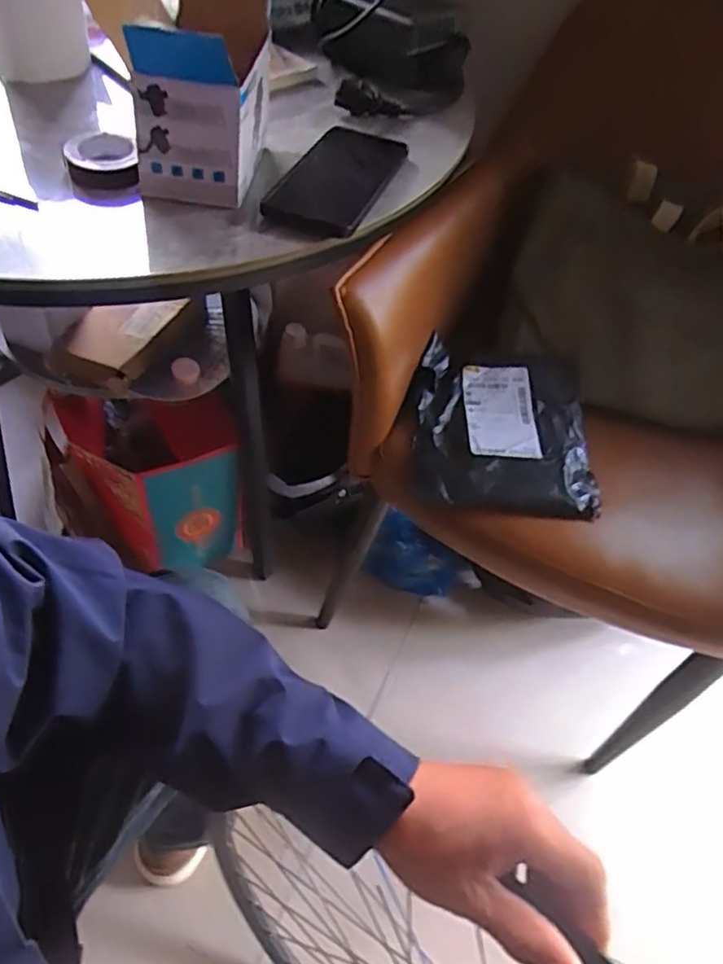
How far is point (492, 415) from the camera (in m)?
0.701
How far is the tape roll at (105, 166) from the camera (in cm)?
54.4
